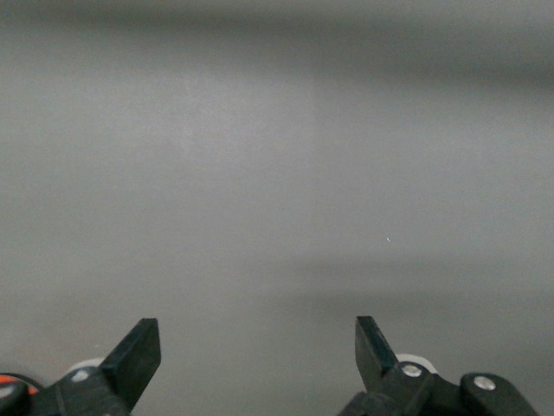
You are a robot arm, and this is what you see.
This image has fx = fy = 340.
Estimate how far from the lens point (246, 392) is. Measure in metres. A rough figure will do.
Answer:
0.61m.
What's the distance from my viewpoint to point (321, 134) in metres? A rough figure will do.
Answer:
0.56m.
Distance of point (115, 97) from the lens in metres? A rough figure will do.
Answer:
0.54m.
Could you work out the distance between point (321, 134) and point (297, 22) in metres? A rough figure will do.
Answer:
0.18m.
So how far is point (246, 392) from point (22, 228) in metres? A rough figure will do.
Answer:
0.48m.
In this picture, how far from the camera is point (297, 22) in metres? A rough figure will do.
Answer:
0.54m.
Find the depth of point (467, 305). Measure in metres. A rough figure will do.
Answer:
0.60m.
